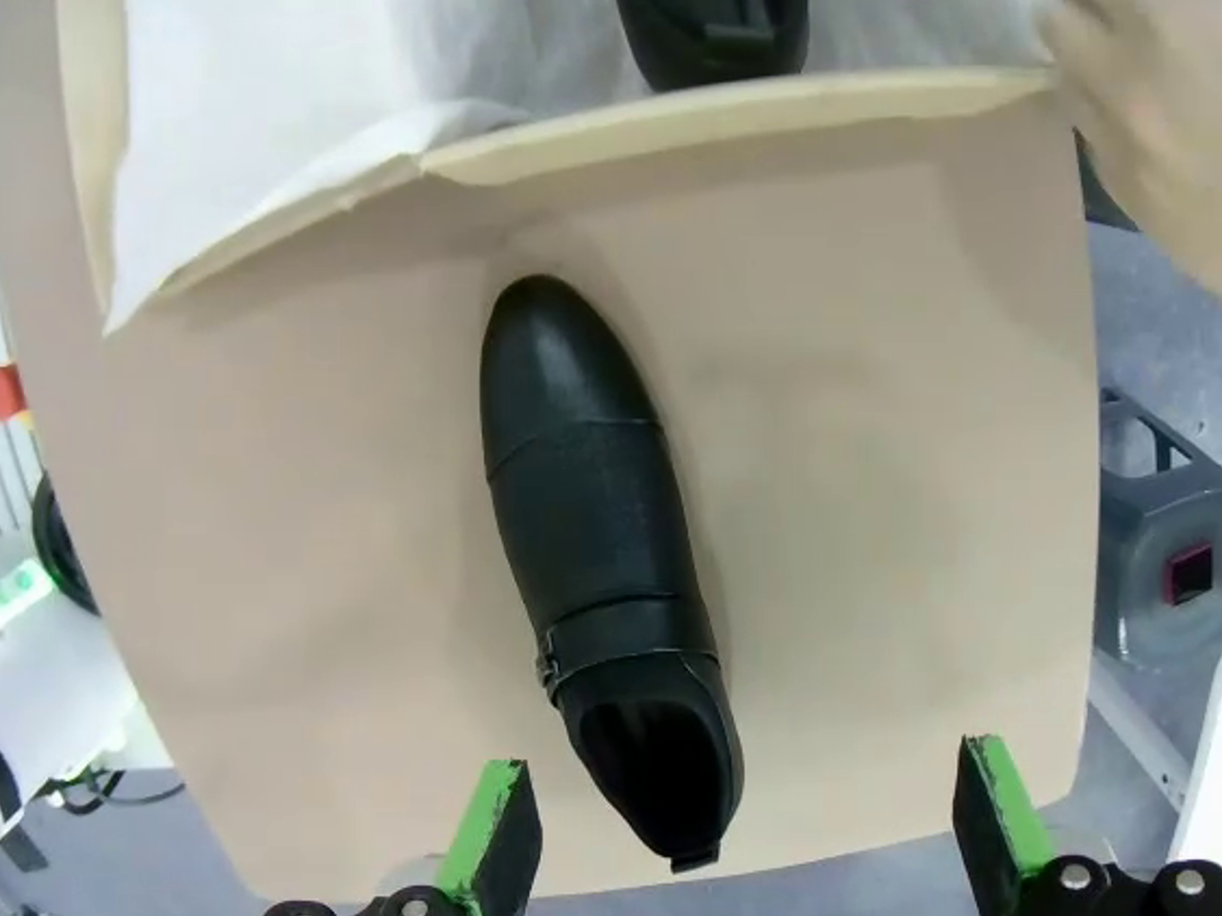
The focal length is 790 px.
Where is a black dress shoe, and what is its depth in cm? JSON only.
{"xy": [580, 472], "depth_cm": 32.0}
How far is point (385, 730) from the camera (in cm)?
42.9
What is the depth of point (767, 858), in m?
0.468
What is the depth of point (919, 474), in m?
0.381
